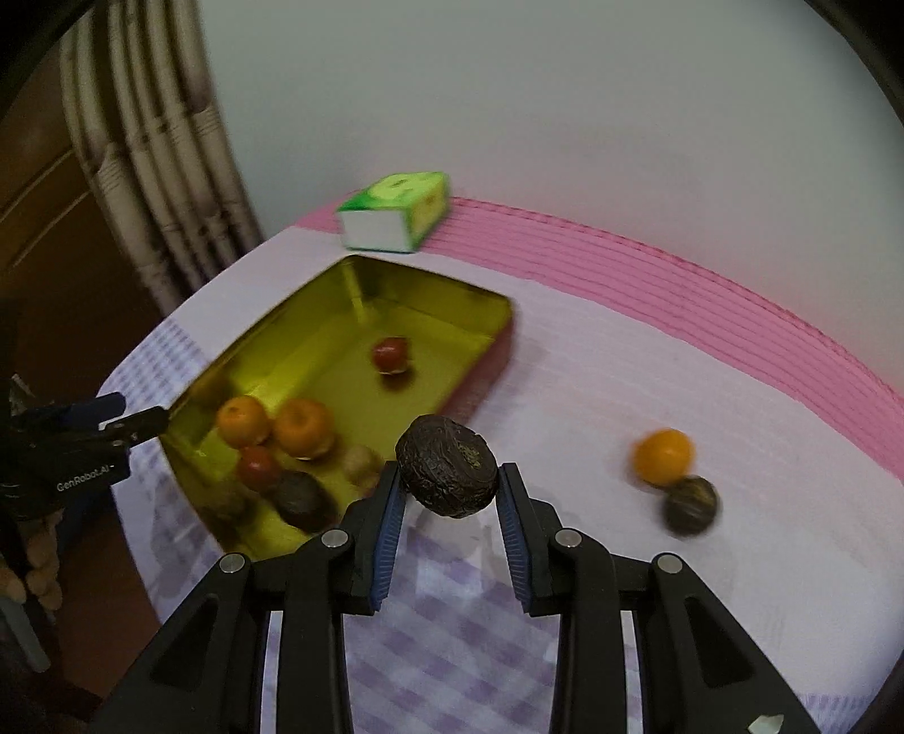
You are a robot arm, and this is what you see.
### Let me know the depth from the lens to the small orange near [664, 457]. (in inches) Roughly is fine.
7 inches

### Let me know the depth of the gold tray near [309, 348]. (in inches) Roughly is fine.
12 inches

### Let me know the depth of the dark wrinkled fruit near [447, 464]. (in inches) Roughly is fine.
4 inches

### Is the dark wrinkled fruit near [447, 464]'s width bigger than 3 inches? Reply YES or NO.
NO

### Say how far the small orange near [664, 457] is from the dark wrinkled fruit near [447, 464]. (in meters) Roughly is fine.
0.14 meters

